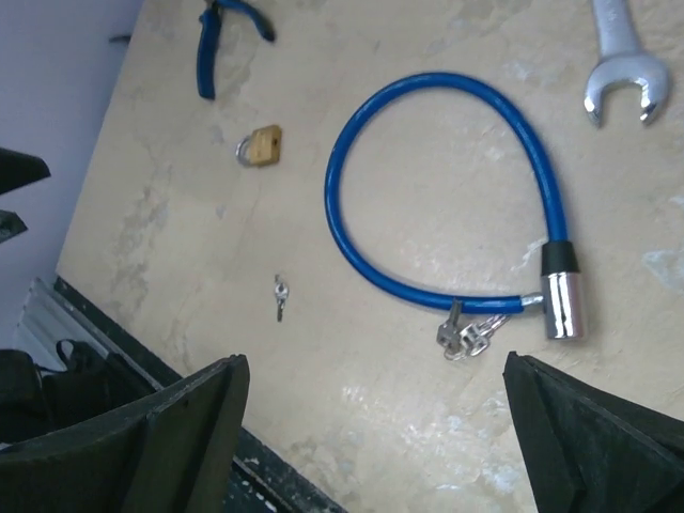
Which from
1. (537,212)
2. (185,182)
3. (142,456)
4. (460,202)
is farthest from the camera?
(185,182)

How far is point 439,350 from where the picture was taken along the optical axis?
12.97 inches

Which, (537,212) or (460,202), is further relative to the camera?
(460,202)

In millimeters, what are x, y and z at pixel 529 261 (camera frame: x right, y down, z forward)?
(126, 3, 300)

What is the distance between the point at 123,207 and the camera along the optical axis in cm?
63.8

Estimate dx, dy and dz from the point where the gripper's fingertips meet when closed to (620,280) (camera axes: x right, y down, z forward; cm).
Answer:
(15.6, -1.4, 11.7)

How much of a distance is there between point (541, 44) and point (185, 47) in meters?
0.465

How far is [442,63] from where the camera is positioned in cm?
36.9

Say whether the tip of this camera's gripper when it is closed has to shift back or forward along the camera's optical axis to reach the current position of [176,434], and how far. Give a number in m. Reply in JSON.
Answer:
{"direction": "back", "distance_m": 0.060}

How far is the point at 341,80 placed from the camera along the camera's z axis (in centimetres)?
43.4

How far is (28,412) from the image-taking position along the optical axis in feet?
1.541

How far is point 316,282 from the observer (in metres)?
0.412

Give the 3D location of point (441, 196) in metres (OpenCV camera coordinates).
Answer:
(0.077, -0.046, 0.349)

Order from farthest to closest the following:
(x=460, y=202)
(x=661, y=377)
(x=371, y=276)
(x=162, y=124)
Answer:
(x=162, y=124) → (x=371, y=276) → (x=460, y=202) → (x=661, y=377)

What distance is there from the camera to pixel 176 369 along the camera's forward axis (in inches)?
20.14

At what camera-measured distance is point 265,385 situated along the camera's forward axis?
1.408 feet

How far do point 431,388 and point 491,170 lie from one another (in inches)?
6.42

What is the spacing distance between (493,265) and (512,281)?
0.059ft

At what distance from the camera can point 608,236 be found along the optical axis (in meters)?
0.273

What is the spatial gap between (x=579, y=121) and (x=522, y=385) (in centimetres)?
24.7

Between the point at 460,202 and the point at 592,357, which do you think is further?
the point at 460,202

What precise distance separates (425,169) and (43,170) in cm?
29.1

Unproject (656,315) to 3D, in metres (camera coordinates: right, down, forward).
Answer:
(0.181, 0.034, 0.250)

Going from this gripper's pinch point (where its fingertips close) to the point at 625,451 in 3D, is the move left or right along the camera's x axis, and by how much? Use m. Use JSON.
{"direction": "right", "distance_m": 0.030}

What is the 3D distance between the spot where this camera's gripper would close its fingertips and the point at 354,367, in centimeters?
23.3

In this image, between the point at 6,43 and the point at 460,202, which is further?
the point at 6,43

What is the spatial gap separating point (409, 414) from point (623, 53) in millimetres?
282
